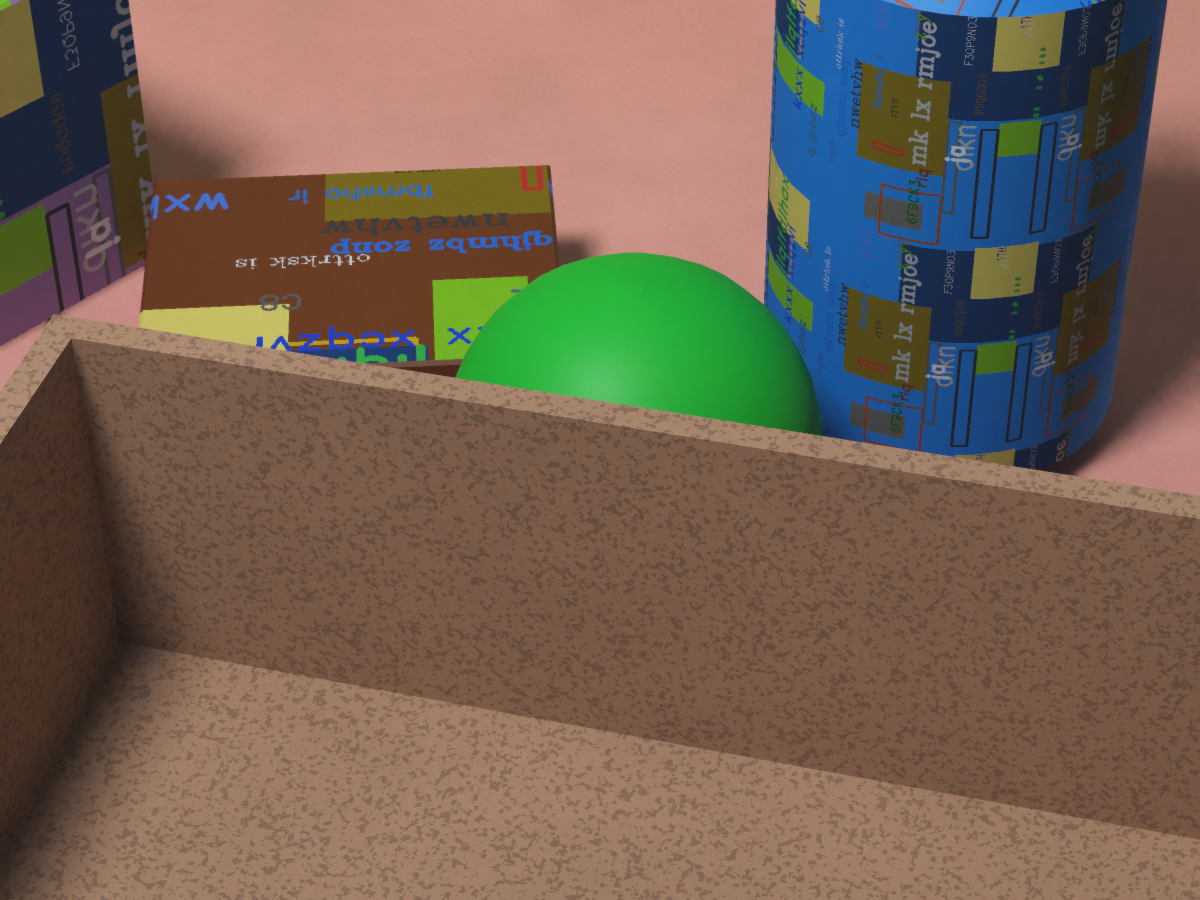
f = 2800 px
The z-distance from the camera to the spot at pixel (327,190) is 60.0 centimeters.
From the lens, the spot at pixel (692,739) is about 50.4 centimeters away.
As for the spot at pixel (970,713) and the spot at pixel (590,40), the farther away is the spot at pixel (590,40).
